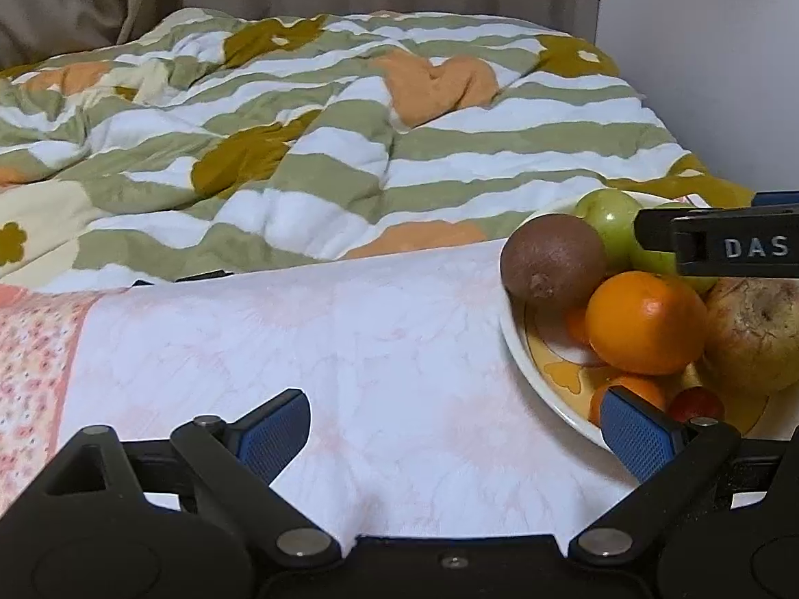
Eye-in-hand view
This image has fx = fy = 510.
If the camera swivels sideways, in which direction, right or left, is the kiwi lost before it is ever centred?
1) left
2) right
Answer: 1)
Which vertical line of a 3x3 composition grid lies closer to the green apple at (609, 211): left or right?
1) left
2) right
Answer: 2)
